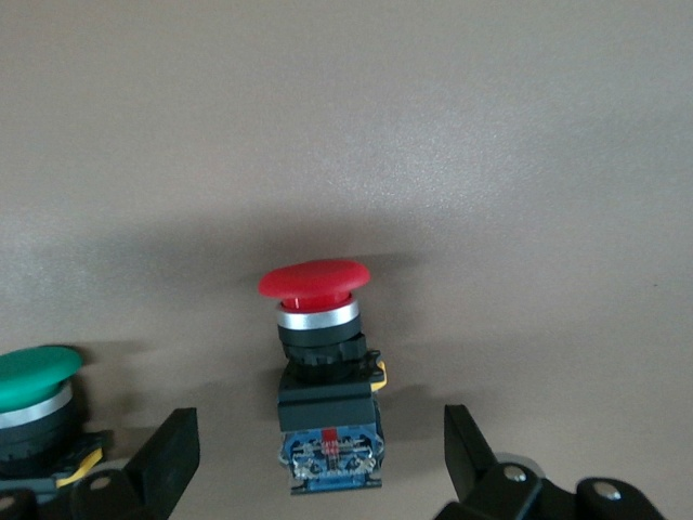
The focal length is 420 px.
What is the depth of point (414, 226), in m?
0.17
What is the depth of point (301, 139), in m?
0.16
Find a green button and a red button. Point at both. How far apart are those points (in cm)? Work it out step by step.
Green button: pixel (33, 373), depth ≈ 15.3 cm
Red button: pixel (316, 286), depth ≈ 14.8 cm
Gap across the image ≈ 11.0 cm
Depth gap = 15.3 − 14.8 = 0.5 cm
Distance = √(gap across the image² + depth gap²) = √(11.0² + 0.5²) = 11.0 cm
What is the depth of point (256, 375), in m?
0.17
